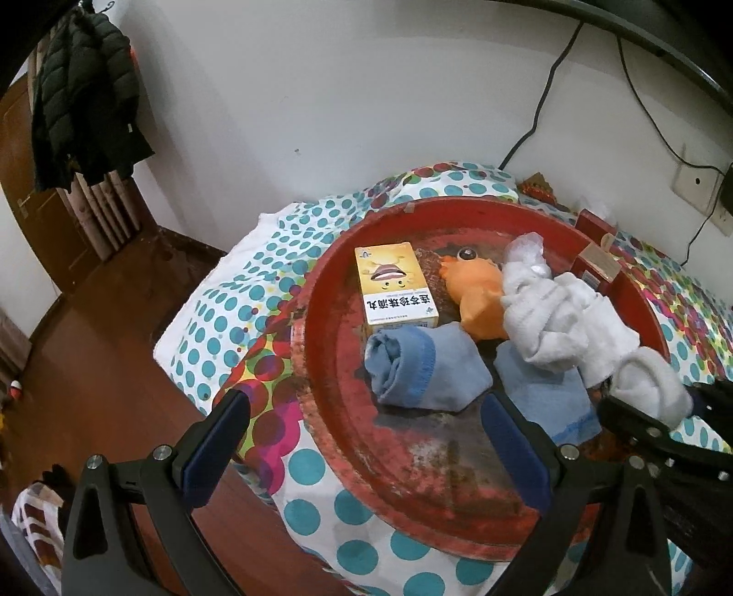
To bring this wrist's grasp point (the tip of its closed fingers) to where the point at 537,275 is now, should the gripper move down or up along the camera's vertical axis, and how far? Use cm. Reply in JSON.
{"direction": "up", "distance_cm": 5.8}

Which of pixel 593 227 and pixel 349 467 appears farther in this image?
pixel 593 227

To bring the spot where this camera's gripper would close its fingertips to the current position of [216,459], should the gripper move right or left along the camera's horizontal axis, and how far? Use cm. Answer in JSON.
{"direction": "left", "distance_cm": 4.8}

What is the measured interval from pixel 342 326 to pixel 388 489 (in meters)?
0.131

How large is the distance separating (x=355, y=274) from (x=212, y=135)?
2.634 ft

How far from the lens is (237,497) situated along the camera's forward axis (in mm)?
679

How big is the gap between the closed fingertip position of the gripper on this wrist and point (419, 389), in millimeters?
40

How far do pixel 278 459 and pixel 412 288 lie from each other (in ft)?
0.508

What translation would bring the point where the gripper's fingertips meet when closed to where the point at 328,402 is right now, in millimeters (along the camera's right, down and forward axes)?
(-24, 26, 51)

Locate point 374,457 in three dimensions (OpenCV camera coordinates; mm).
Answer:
(6, 91, 161)

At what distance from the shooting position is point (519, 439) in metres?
0.073

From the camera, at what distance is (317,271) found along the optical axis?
8.56 inches

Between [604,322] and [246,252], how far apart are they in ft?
1.978

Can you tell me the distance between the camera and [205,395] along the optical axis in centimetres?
34.3

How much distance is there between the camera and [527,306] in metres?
0.141

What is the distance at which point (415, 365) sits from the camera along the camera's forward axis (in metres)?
0.151

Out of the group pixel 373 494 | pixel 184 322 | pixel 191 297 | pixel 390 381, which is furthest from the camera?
pixel 191 297

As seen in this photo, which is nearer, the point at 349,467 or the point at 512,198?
the point at 349,467

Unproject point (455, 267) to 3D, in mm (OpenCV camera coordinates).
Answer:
(70, -34, 210)

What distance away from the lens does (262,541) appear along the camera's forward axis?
589mm

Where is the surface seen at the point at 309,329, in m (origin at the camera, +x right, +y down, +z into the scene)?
(-0.038, 0.012, 0.193)

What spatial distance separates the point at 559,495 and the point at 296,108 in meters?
0.677

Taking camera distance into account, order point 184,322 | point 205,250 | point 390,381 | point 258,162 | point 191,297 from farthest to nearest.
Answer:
point 205,250 > point 258,162 > point 191,297 > point 184,322 > point 390,381

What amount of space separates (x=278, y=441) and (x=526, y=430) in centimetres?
15.5

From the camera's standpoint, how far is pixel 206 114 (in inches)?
23.58

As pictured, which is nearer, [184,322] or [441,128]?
[441,128]

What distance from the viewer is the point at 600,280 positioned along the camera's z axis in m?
0.191
